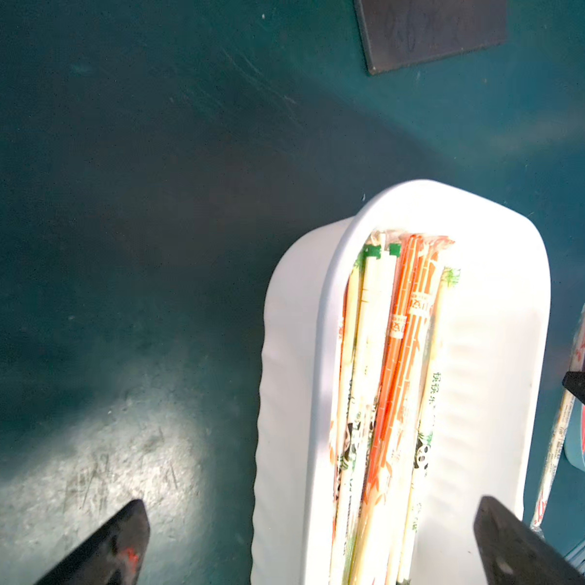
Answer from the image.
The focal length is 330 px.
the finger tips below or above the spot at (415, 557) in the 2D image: above
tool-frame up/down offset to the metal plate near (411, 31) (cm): up 13.2
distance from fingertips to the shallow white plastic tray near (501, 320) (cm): 15.3
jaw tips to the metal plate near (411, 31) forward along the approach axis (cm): 15.8
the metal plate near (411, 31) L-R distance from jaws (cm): right 5.3
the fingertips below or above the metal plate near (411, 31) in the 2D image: below
